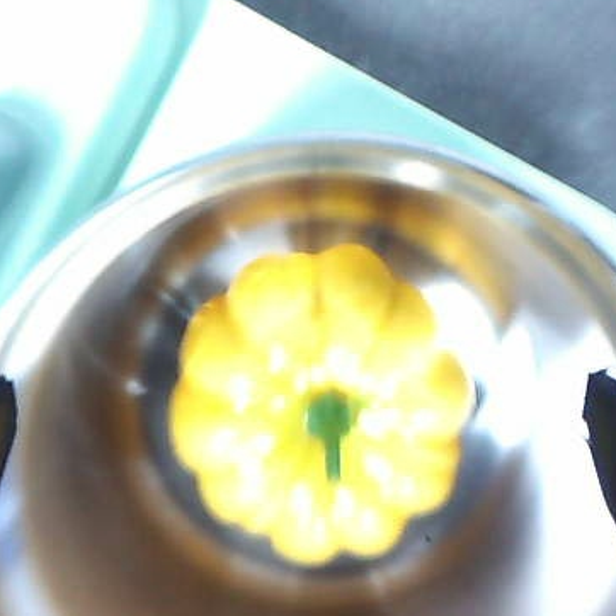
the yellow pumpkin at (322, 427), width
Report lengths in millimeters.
My estimate is 75mm.
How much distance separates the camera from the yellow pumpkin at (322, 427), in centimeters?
Estimated at 18.8cm.
